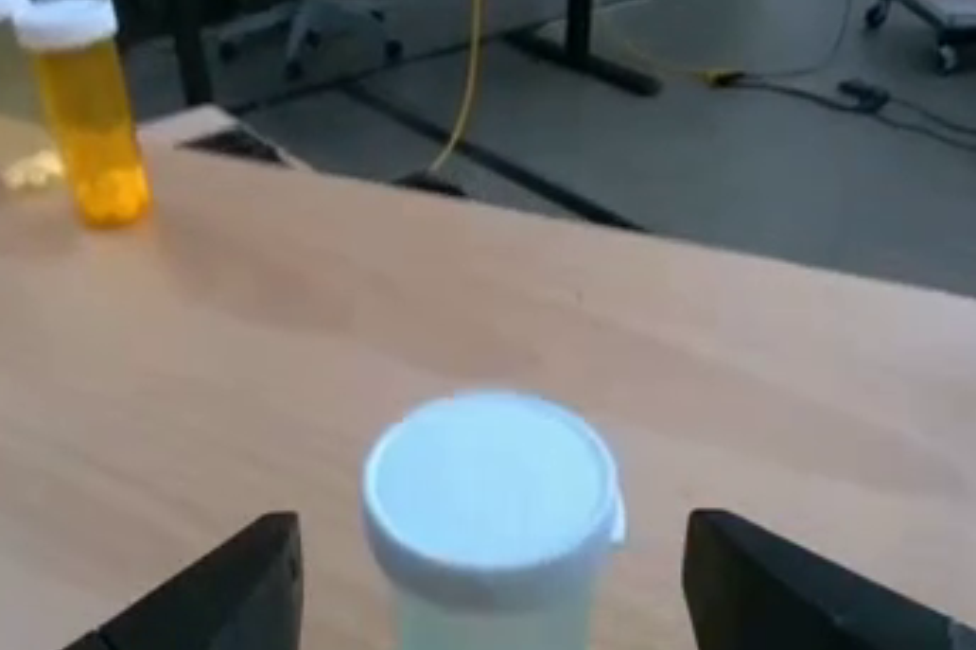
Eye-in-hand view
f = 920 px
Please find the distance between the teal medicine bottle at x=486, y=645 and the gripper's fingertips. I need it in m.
0.016 m
